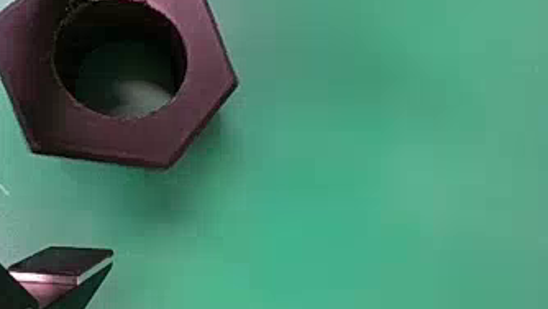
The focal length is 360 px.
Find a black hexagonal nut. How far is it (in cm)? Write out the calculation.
Location: (158, 7)
Opposite edges: (15, 112), (217, 29)
Size in pixels = √((217 − 15)² + (112 − 29)²) = 218 px
True size ≈ 8.5 cm
Depth = focal length × true size / size in pixels = 360 × 8.5 / 218 = 14.0 cm
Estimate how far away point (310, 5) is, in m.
0.248
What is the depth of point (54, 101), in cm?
13.4
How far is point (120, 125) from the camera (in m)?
0.140
